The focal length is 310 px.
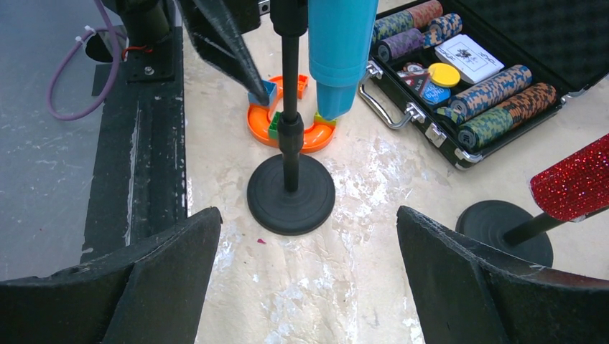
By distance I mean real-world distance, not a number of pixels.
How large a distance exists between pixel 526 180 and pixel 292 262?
0.34m

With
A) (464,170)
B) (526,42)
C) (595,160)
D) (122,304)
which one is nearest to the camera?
(122,304)

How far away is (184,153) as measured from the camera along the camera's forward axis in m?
0.42

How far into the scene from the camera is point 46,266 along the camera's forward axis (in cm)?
33.2

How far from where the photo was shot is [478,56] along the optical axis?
1.633 ft

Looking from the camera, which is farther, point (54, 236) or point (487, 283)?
point (54, 236)

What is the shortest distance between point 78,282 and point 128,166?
38.3 cm

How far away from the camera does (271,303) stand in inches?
13.08

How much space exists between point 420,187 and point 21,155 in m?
0.52

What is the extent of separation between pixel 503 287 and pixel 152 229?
0.37 meters

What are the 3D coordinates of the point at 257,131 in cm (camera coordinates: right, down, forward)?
(-7.2, -6.1, 42.6)

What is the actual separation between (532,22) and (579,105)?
15.6 cm

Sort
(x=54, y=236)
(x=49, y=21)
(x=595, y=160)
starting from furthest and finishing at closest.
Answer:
(x=49, y=21) → (x=54, y=236) → (x=595, y=160)

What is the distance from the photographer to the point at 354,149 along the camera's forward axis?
17.10 inches

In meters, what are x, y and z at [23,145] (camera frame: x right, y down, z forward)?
(-0.374, -0.040, 0.402)

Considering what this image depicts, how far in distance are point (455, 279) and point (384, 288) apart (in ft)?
0.91

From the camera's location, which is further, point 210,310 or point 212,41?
point 210,310

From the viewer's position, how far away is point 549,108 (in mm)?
447

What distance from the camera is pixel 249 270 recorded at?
34.8 centimetres

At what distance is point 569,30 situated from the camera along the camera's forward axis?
444 millimetres

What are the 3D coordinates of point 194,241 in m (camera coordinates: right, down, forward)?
(-0.044, 0.025, 0.118)

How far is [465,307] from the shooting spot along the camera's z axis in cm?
8.4

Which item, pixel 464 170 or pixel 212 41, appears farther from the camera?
pixel 464 170
